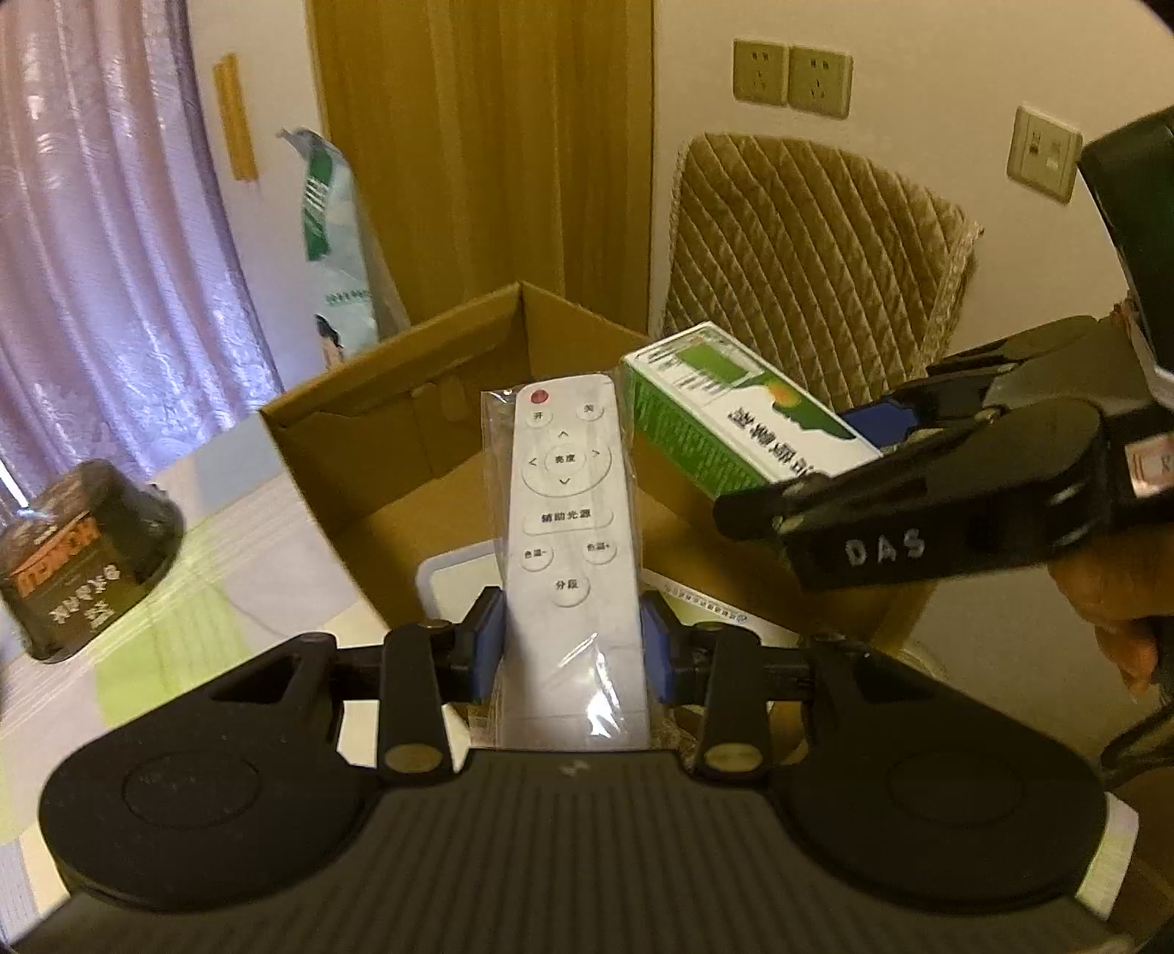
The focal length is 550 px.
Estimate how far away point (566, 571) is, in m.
0.153
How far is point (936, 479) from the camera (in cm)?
9.8
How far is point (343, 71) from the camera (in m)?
0.388
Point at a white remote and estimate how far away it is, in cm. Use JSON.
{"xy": [572, 667], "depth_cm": 13.6}
